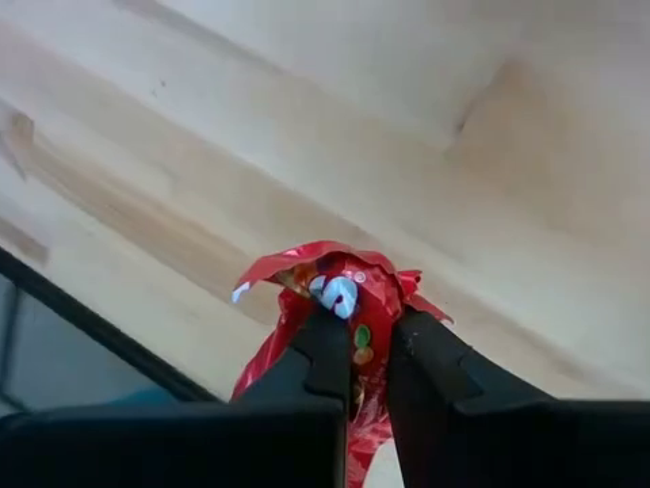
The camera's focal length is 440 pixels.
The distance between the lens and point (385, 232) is 199 millimetres.
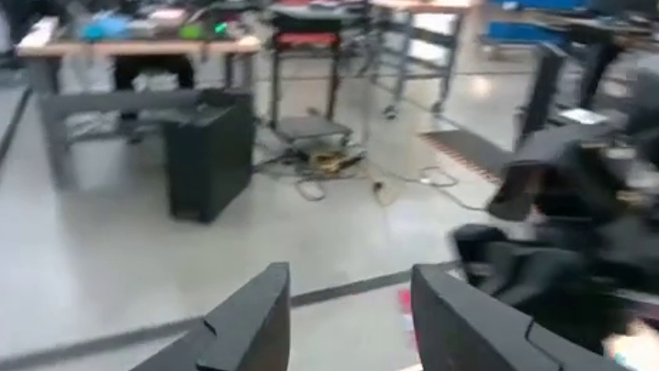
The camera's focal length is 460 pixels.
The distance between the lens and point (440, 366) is 88 millimetres.
